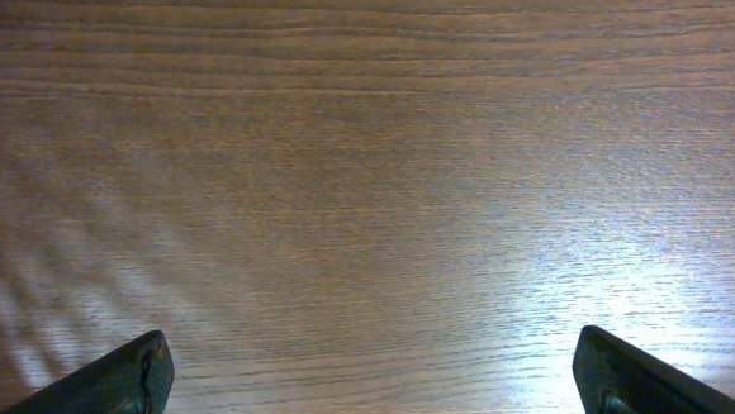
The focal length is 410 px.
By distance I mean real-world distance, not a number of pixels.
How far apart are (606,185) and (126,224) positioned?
229 mm

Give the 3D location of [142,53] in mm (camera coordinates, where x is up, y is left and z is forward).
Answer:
(64, 94, 172)

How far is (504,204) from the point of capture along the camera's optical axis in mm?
195

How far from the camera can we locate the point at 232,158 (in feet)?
0.61

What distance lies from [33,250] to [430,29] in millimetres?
212

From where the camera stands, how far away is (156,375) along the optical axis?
90mm

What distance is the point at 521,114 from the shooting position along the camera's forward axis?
0.18 meters

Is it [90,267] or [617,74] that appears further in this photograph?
[90,267]

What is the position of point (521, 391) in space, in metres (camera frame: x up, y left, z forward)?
(-0.106, -0.088, 0.232)

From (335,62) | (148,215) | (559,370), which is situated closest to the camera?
(335,62)

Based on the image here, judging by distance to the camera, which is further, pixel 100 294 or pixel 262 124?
pixel 100 294

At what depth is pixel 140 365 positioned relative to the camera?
84 mm

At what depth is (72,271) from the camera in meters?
0.20

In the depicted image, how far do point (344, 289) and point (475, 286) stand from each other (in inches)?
2.65

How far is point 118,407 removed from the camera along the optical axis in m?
0.08

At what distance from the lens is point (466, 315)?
0.21 m

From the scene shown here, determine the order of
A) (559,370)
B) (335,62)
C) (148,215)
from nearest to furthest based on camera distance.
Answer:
(335,62), (148,215), (559,370)

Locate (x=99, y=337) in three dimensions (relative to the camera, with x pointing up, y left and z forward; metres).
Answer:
(-0.068, 0.140, 0.216)

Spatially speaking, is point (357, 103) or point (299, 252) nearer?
point (357, 103)

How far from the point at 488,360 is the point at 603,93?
14.8 centimetres

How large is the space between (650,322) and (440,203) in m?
0.14

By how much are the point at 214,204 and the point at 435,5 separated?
5.15 inches

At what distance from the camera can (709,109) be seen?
18.1 cm
